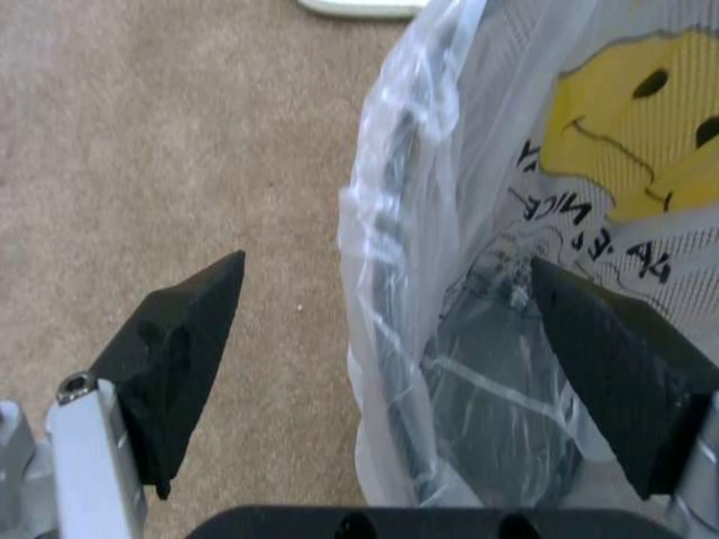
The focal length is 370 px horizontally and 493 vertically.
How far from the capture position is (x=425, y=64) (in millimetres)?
116

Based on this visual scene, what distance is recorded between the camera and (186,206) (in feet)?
1.305

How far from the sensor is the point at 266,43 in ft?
1.485

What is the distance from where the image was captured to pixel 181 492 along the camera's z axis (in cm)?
32.9

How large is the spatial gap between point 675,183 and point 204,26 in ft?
1.627

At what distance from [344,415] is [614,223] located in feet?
0.806

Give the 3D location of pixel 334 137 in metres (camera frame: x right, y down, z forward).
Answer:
(-0.029, -0.117, 0.420)

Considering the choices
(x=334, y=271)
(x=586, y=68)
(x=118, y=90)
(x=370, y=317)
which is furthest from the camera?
(x=118, y=90)

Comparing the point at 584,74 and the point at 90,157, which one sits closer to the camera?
the point at 584,74

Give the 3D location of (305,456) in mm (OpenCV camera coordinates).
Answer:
(-50, 128, 336)

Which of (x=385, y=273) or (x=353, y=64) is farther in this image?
(x=353, y=64)

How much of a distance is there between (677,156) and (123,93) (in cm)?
52.9

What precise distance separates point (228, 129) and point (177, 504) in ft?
0.979

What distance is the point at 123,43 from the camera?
0.454m

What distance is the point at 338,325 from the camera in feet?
1.206

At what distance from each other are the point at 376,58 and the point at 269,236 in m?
0.215

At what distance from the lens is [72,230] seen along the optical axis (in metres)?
0.391

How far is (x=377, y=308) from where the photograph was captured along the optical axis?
0.348 feet

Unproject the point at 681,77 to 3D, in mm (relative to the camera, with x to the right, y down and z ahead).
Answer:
(155, -70, 173)

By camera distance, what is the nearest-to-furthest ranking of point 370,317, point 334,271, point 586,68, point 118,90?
point 370,317, point 586,68, point 334,271, point 118,90

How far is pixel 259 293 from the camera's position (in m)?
0.374

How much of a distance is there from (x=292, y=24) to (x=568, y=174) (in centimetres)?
37.3

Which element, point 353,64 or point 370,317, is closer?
point 370,317
